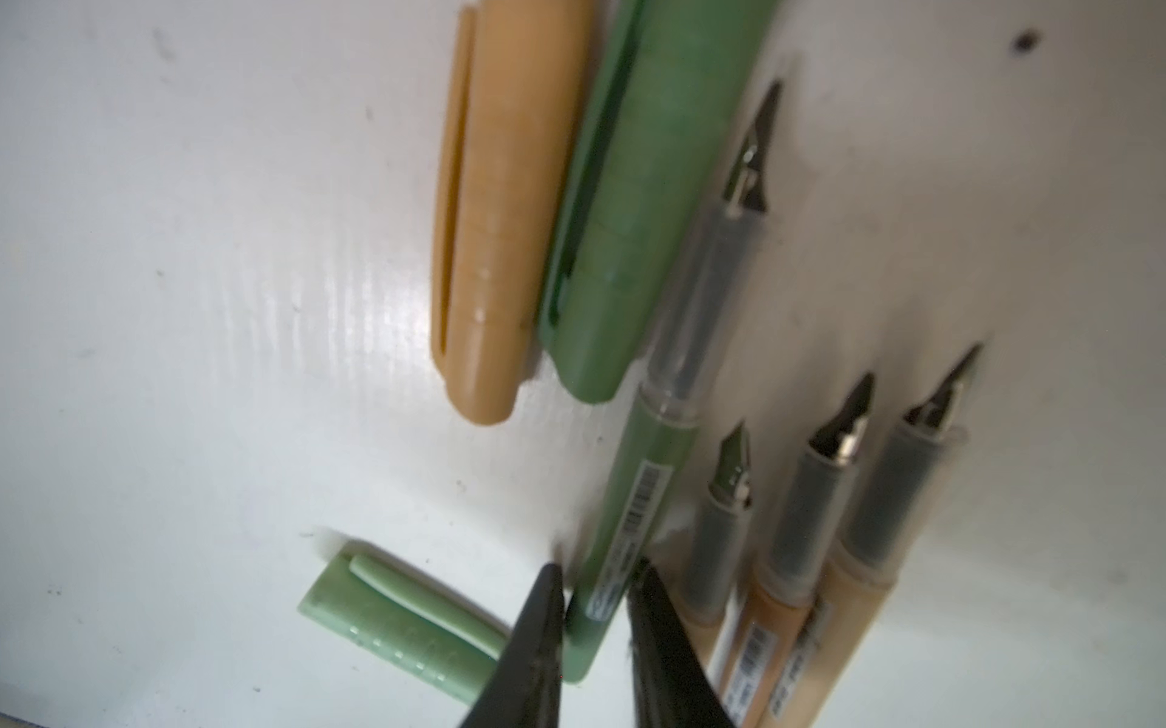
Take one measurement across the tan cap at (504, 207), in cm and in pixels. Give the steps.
Physical span ≈ 1.8 cm
Edges: (436, 198), (556, 215)
Span in pixels = sqrt((556 - 436)^2 + (215 - 198)^2) = 121 px
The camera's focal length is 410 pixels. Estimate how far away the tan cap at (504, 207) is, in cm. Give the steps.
Depth = focal length * physical span / span in pixels = 410 * 1.8 / 121 = 6.1 cm
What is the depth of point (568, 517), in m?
0.090
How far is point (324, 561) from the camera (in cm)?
10.7
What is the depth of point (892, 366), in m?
0.067
